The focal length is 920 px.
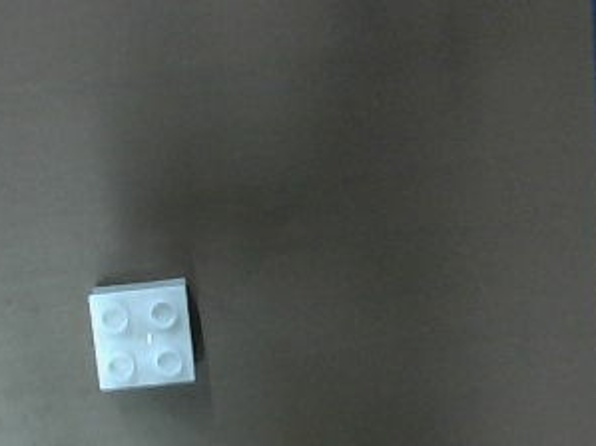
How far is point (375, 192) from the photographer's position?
0.299 meters

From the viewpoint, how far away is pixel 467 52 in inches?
11.73

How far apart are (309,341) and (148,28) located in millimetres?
110

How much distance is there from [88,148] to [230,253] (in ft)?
0.182

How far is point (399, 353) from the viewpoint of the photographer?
30.3cm

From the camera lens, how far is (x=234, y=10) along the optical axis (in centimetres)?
28.9

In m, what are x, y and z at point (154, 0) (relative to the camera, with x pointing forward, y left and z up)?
(0.286, 0.044, 0.068)

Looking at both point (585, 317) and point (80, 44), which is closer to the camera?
point (80, 44)

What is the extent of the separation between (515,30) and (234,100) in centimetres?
8.7

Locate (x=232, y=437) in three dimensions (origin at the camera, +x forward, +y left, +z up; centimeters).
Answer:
(29.6, 2.1, -7.0)

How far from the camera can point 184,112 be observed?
0.288m

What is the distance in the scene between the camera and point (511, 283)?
30.3 cm

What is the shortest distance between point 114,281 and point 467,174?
11.6 cm

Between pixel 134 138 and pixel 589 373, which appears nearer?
pixel 134 138

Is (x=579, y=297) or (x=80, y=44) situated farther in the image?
(x=579, y=297)

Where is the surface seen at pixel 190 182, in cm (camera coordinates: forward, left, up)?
(29.0, 3.4, 1.3)

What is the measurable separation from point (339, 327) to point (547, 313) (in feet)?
0.214

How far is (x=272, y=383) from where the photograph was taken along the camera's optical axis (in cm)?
29.8

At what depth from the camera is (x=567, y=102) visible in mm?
301

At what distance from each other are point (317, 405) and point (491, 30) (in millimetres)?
128

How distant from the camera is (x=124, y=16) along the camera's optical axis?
285mm
